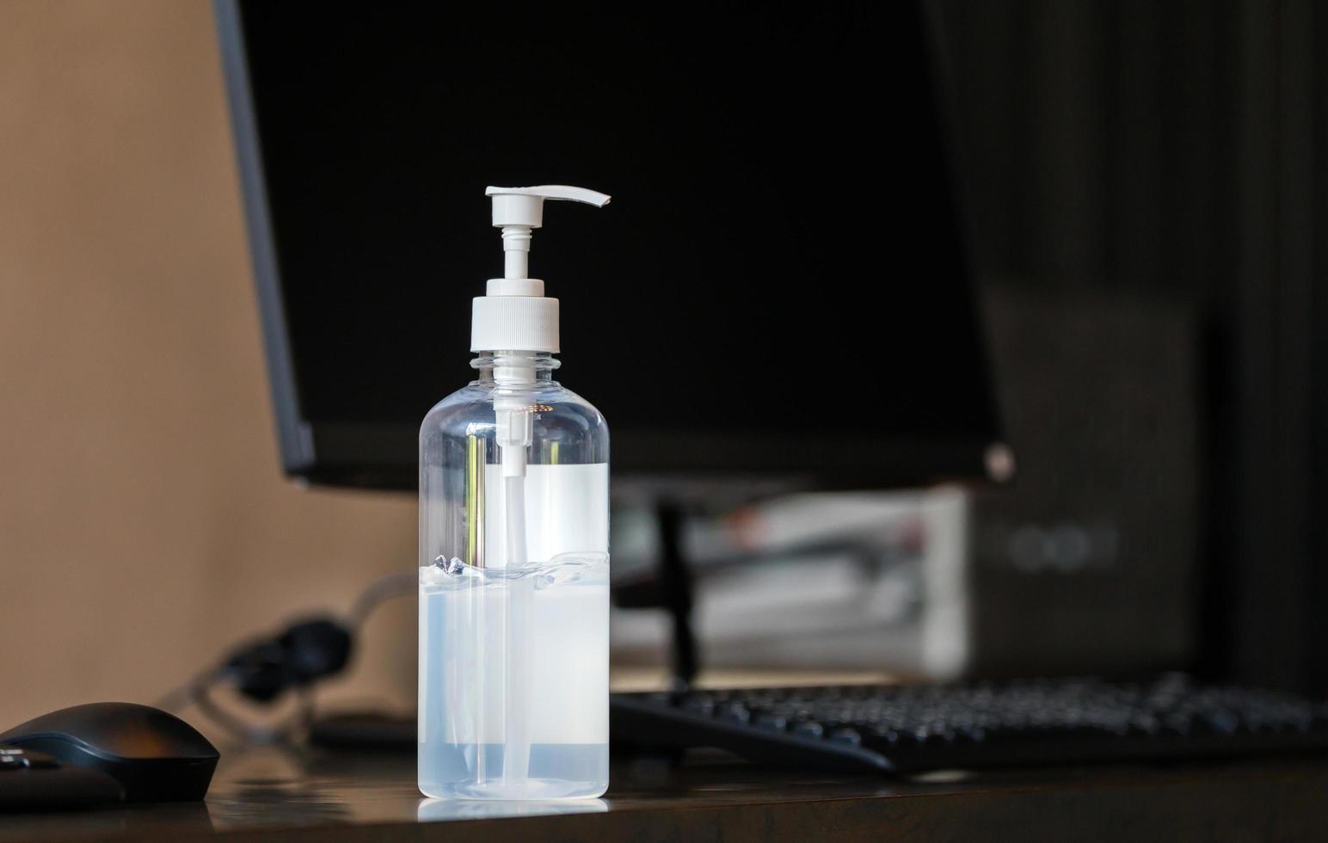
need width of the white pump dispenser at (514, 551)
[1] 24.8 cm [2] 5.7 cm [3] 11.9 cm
2
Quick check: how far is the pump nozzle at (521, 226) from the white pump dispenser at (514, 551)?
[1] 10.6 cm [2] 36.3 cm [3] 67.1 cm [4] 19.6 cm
1
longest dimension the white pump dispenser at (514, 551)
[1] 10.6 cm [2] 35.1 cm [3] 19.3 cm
3
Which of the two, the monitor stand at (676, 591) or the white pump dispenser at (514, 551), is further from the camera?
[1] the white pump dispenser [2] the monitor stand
2
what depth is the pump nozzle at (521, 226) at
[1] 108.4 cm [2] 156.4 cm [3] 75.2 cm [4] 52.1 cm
3
